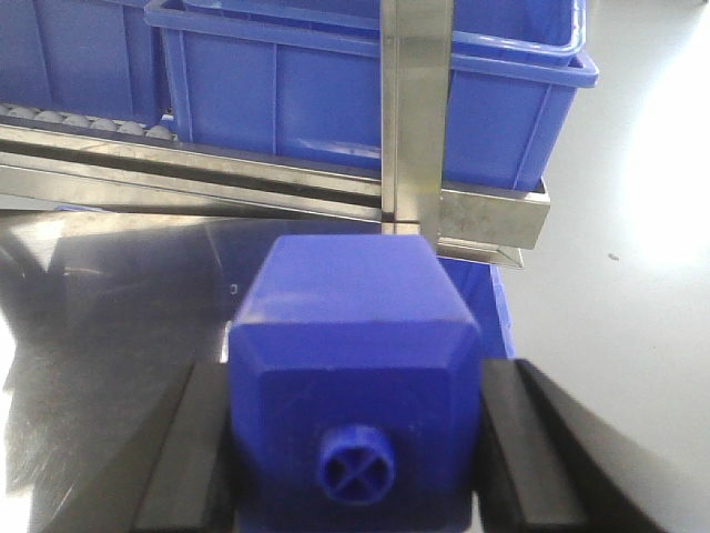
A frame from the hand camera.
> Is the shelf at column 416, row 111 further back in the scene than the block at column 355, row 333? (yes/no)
Yes
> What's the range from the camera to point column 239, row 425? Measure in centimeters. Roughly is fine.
9 centimetres
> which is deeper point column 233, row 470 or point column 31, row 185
Point column 31, row 185
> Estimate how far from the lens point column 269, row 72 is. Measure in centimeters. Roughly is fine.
60 centimetres
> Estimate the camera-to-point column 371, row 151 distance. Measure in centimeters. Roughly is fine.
64 centimetres
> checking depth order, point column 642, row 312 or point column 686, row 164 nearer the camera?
Point column 642, row 312
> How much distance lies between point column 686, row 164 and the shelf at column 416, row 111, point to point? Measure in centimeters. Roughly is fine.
182 centimetres
